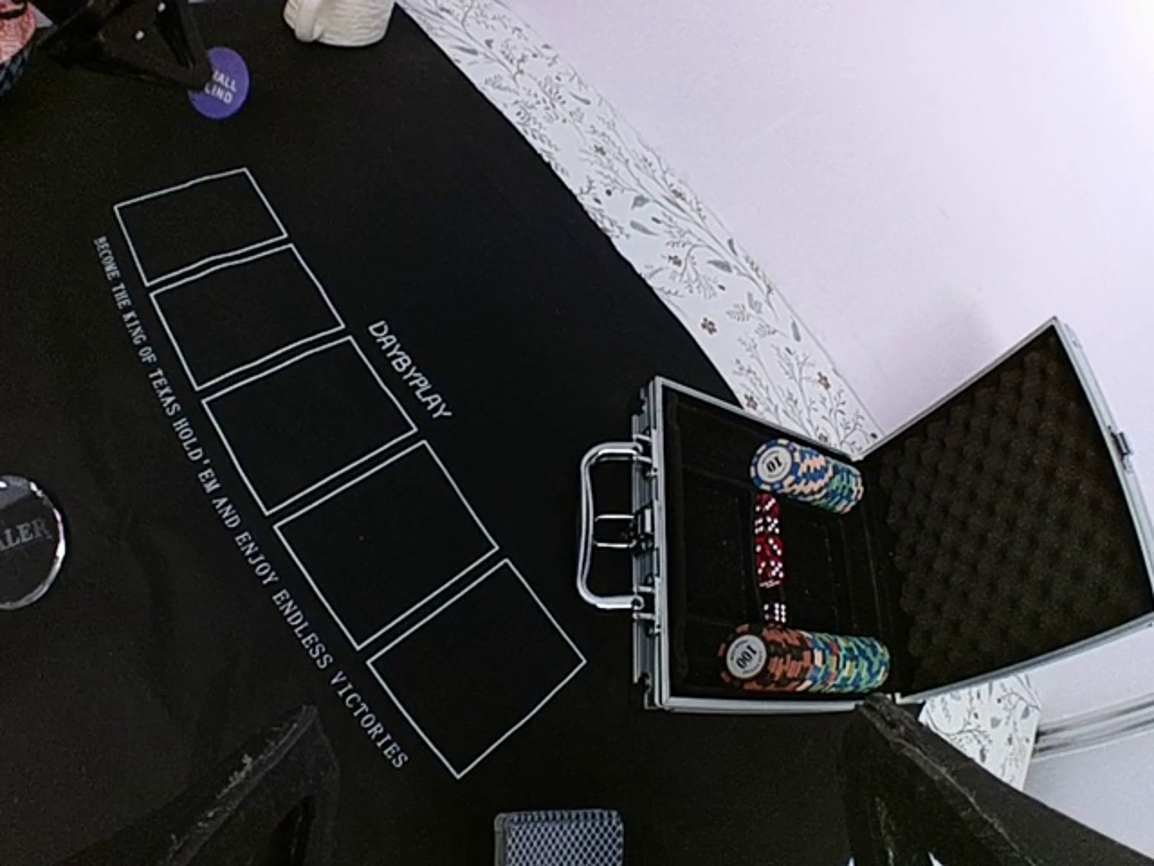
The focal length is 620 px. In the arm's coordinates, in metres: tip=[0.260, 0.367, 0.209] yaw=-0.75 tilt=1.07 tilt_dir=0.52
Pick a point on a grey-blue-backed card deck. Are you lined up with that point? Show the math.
Grey-blue-backed card deck: pixel (559, 841)
Where the gripper would land if it went straight down: (380, 753)
Error right in the image: about 0.079 m
Error up in the image: about -0.039 m
Image right, in the arm's axes = (cos(yaw), sin(yaw)) = (cos(-0.75), sin(-0.75)) = (0.732, -0.682)
Image up, in the arm's axes = (-sin(yaw), cos(yaw)) = (0.682, 0.732)
Move = error right * image right + error up * image up = 0.079 * (0.732, -0.682) + (-0.039) * (0.682, 0.732) = (0.031, -0.082) m
Target = tip + move = (0.260, 0.367) + (0.031, -0.082) = (0.291, 0.285) m
Distance to move = sqrt(0.031^2 + (-0.082)^2) = 0.088 m
Lined up (within 0.02 m)? 0.088 >= 0.02, so no
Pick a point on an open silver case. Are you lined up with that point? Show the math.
Open silver case: pixel (619, 533)
Where the gripper would land if it went straight down: (380, 753)
Error right in the image: about 0.126 m
Error up in the image: about 0.131 m
Image right, in the arm's axes = (cos(yaw), sin(yaw)) = (cos(-0.75), sin(-0.75)) = (0.732, -0.682)
Image up, in the arm's axes = (-sin(yaw), cos(yaw)) = (0.682, 0.732)
Move = error right * image right + error up * image up = 0.126 * (0.732, -0.682) + 0.131 * (0.682, 0.732) = (0.182, 0.010) m
Target = tip + move = (0.260, 0.367) + (0.182, 0.010) = (0.442, 0.377) m
Distance to move = sqrt(0.182^2 + 0.010^2) = 0.182 m
Lined up (within 0.02 m)? 0.182 >= 0.02, so no
